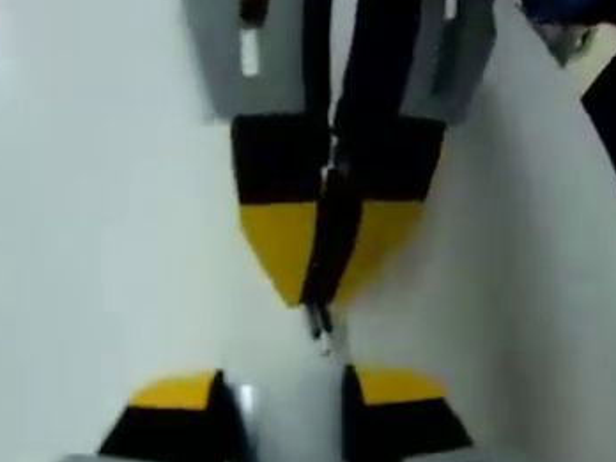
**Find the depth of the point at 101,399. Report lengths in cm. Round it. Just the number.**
12

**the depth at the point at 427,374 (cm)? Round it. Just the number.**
13

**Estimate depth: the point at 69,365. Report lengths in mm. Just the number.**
127

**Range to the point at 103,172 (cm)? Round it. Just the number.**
17

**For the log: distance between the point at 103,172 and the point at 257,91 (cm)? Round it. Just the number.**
13

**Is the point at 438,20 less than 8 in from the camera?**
yes

